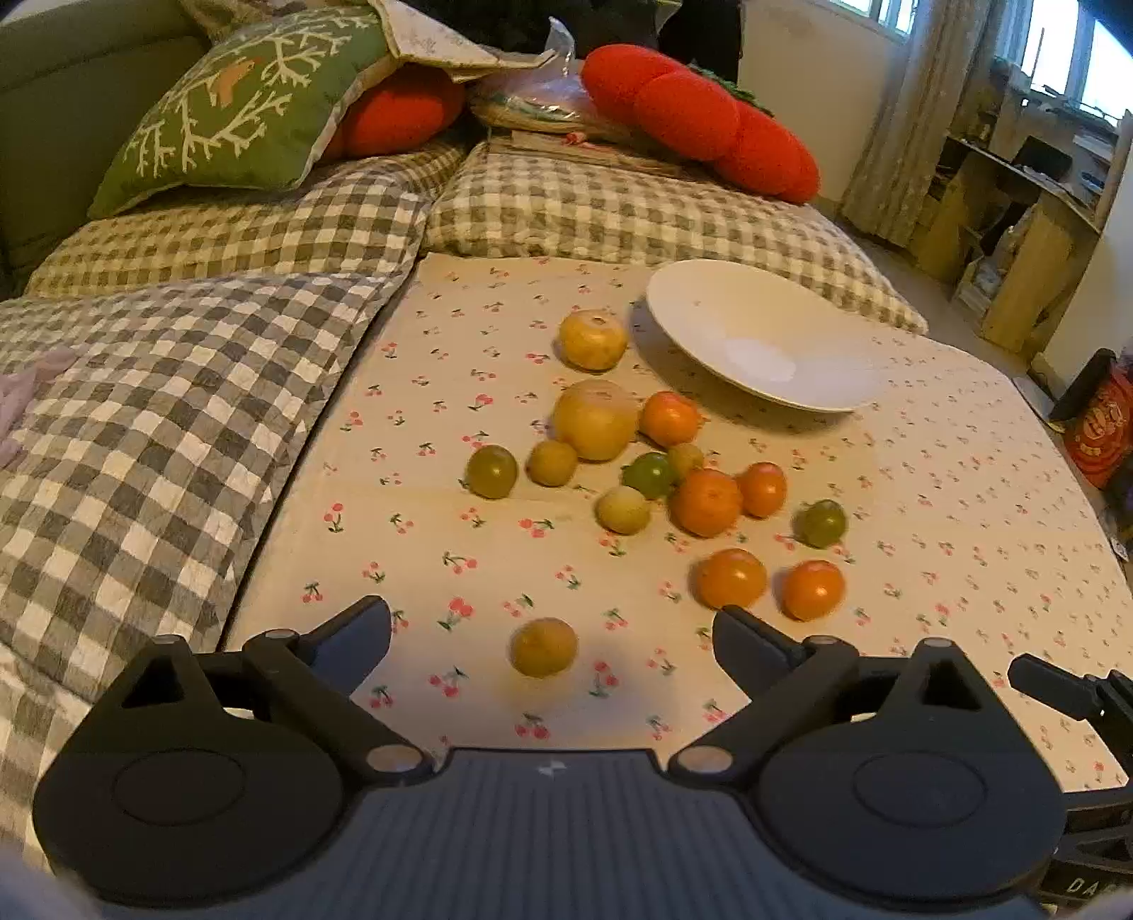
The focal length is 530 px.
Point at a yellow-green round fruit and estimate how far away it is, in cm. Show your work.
Pixel: (552, 461)
Edges: (541, 484), (563, 441)
Apparent size = sqrt((563 - 541)^2 + (484 - 441)^2) = 48 px
Physical size ≈ 2.7 cm
Distance from the camera = focal length * physical size / apparent size = 530 * 2.7 / 48 = 29.8 cm
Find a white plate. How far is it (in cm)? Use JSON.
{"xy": [749, 324], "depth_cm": 44.1}
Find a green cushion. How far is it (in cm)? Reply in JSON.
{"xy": [257, 110], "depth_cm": 35.9}
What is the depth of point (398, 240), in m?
0.42
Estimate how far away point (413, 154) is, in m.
0.56
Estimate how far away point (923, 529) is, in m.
0.32
